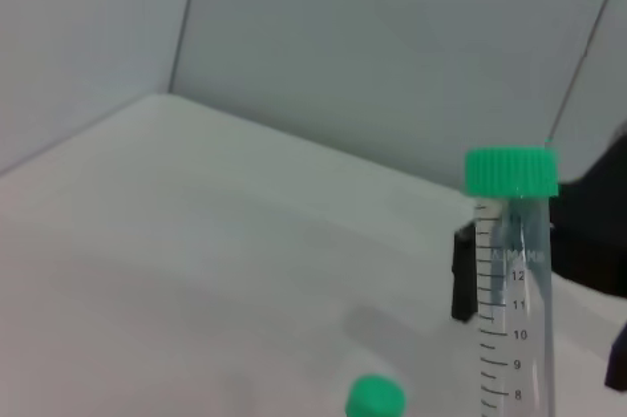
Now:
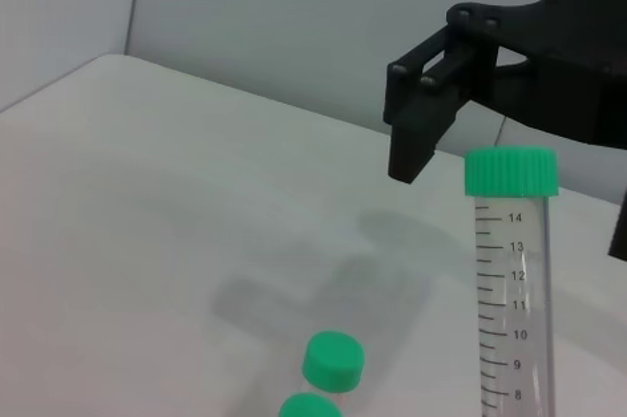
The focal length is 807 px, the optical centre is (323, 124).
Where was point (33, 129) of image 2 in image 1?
[84, 164]
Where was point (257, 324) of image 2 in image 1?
[293, 362]
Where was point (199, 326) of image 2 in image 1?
[239, 361]
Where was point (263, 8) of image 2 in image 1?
[304, 51]
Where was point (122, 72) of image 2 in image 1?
[167, 109]
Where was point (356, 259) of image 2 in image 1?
[390, 301]
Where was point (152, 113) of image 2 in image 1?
[194, 150]
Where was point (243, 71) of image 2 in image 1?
[282, 111]
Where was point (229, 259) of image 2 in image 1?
[267, 297]
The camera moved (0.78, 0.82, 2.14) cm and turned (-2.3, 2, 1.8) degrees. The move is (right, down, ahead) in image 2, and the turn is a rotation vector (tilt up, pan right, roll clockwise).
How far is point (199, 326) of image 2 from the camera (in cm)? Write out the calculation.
Same point in image 1: (239, 361)
Lens distortion: small
Corrected for the turn = (239, 361) rotated by (2.3, -2, -1.8) degrees = (218, 330)
Parallax in x = 218 - 199 = 19 px
Pixels from centre = 218 - 323 = -105 px
Depth = (focal length * move right - pixels from centre * move ahead) / parallax = (807 * 0.78 - (-105) * 2.14) / 19 = (629.46 - (-224.7)) / 19 = 854.16 / 19 = 45.0 cm
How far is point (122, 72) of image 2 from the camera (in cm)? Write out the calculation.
Same point in image 1: (167, 109)
Lens distortion: small
Corrected for the turn = (167, 109) rotated by (2.3, -2, -1.8) degrees = (136, 82)
Parallax in x = 136 - 122 = 14 px
Pixels from centre = 136 - 323 = -187 px
Depth = (focal length * move right - pixels from centre * move ahead) / parallax = (807 * 0.78 - (-187) * 2.14) / 14 = (629.46 - (-400.18)) / 14 = 1029.64 / 14 = 73.5 cm
